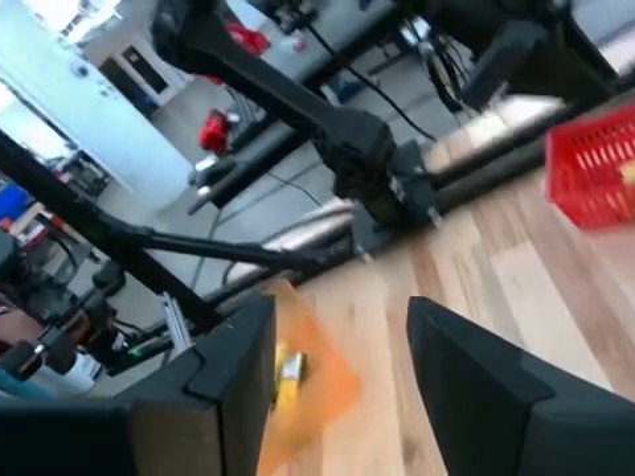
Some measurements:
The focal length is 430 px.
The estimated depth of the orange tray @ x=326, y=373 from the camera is 43.5 cm.
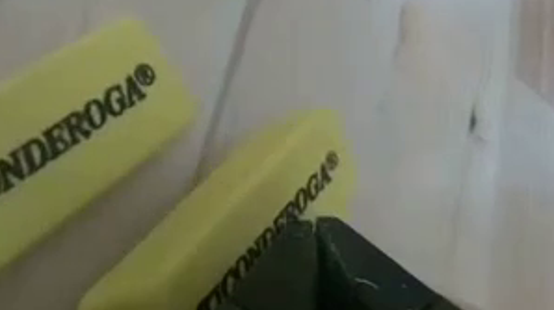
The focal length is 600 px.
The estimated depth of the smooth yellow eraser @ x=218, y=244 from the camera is 9.7 cm.
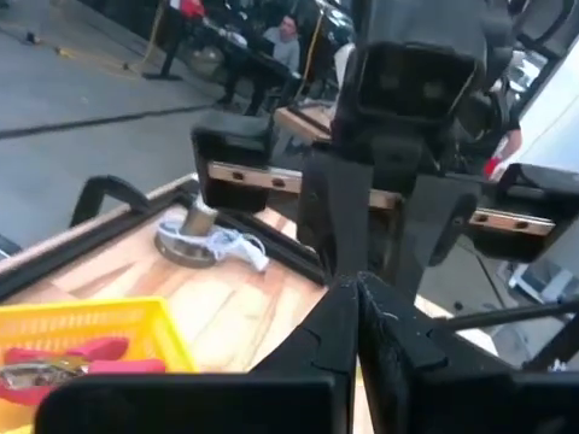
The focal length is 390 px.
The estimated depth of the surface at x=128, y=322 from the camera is 41.3 cm.
